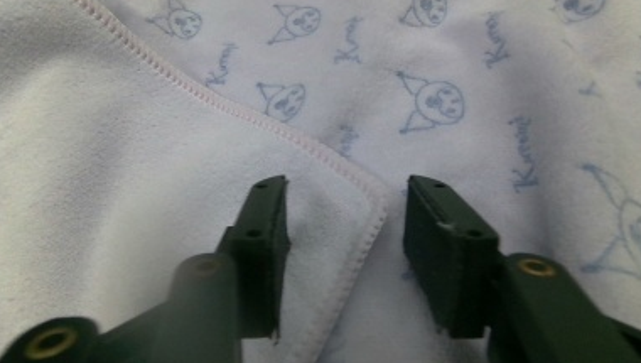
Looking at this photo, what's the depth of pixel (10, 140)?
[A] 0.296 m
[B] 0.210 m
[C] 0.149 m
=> C
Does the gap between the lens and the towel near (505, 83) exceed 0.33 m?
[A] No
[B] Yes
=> A
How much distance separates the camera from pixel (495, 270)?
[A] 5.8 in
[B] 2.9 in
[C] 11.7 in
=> B
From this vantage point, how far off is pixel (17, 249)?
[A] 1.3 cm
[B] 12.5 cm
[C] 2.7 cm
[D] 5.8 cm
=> B
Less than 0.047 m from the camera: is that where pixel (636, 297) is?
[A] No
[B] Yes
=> A
